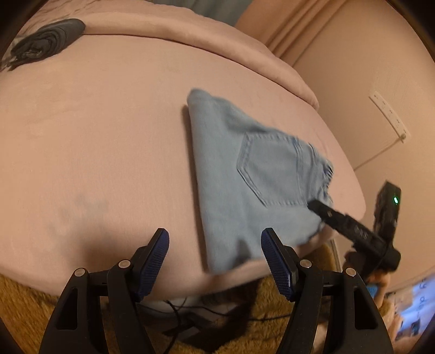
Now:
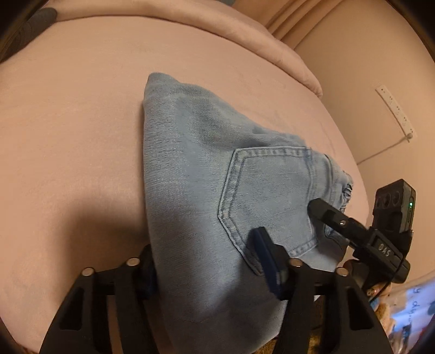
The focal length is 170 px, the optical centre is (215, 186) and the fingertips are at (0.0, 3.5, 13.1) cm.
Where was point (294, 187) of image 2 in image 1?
[285, 158]
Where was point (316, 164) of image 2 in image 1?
[301, 147]
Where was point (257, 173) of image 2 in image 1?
[260, 147]
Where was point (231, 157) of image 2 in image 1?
[244, 137]
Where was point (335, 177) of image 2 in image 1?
[316, 158]
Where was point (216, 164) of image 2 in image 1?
[235, 141]
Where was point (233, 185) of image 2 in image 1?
[246, 153]
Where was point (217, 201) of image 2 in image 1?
[236, 160]
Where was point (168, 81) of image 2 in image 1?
[205, 96]
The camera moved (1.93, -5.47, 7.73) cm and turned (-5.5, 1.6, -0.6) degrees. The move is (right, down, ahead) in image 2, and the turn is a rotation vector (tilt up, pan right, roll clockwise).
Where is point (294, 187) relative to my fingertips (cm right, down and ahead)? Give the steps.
In image 1: (285, 158)
Lens distortion: too large to triangulate
Depth by eye ≈ 15.0 cm
Right of the camera ≈ 7.5 cm
Down from the camera ≈ 0.1 cm
Offset = (right, down, depth) - fingertips = (7.5, 0.1, 15.0) - (0.0, 3.5, 13.1) = (7.5, -3.4, 1.9) cm
Between the fingers? no
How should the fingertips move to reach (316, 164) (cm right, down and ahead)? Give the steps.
In image 1: (301, 147)
Lens distortion: too large to triangulate
Depth by eye ≈ 16.0 cm
Right of the camera ≈ 11.0 cm
Down from the camera ≈ -2.4 cm
Offset = (right, down, depth) - fingertips = (11.0, -2.4, 16.0) - (0.0, 3.5, 13.1) = (11.0, -5.9, 2.9) cm
Between the fingers? no
